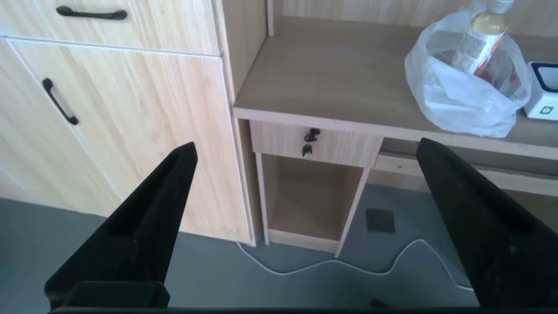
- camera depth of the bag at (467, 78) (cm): 48
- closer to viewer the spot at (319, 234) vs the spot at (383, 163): spot at (383, 163)
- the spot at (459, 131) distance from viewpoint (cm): 52
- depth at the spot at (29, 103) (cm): 67
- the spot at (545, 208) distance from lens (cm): 93
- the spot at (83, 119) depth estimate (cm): 68
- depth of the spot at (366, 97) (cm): 60
